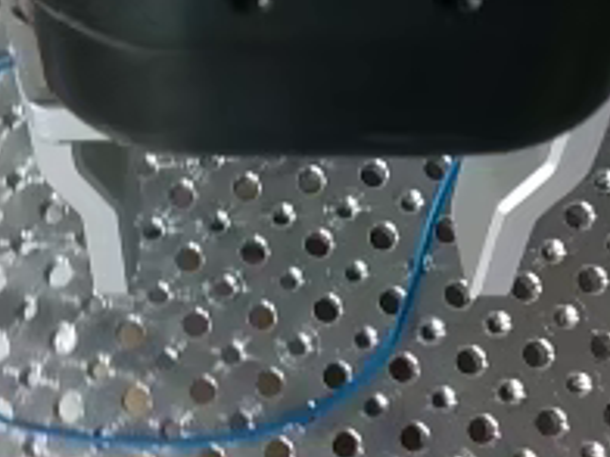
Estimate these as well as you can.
[request] How far off is point (66, 278) from whoever took this picture? Use a full sentence.
[reply] The camera sees point (66, 278) at a depth of 28.4 centimetres.
[request] How far off is point (309, 188) from whoever took this picture? Use a full sentence.
[reply] The camera sees point (309, 188) at a depth of 29.7 centimetres.
[request] How far off is point (499, 452) from whoever took this picture? Use a full sentence.
[reply] The camera sees point (499, 452) at a depth of 28.2 centimetres.
[request] How far off is point (306, 340) from whoever took this picture? Use a full sentence.
[reply] The camera sees point (306, 340) at a depth of 28.5 centimetres.
[request] How far off is point (455, 306) from whoever took this picture? Use a full sentence.
[reply] The camera sees point (455, 306) at a depth of 29.6 centimetres.
[request] How far off is point (449, 371) from whoever took this picture? Use a full sentence.
[reply] The camera sees point (449, 371) at a depth of 28.5 centimetres.
